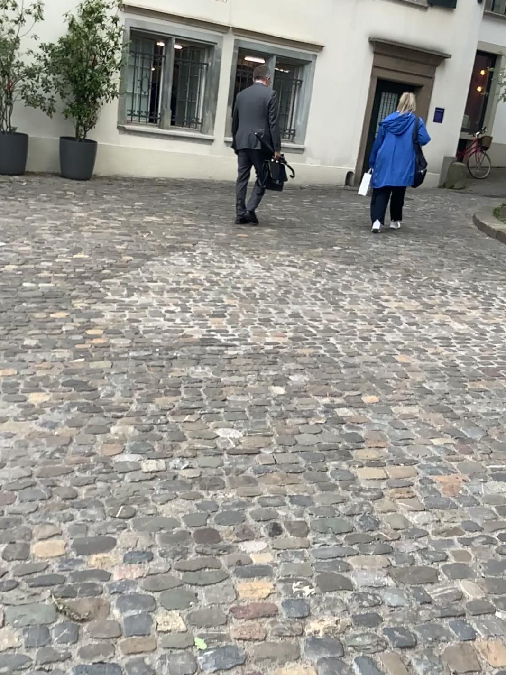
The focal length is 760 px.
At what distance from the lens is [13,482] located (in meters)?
2.63

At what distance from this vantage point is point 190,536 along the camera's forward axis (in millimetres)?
2387

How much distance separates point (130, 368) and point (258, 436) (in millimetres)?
943

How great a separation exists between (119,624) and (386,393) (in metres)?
2.12

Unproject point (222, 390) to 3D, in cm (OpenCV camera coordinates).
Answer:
(-14, 25, 362)

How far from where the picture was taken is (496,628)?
2.06 meters

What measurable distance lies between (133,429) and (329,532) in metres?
1.02

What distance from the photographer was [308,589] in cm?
216

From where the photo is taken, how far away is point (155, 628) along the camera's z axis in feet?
6.40

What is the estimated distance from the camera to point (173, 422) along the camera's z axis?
322cm

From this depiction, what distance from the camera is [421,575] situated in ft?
7.46

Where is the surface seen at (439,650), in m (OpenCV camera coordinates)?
(0.49, 0.81, 1.96)

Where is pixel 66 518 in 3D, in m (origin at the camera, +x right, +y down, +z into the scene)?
(-0.60, 0.58, 2.43)

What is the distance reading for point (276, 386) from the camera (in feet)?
12.2

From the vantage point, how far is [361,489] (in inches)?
109
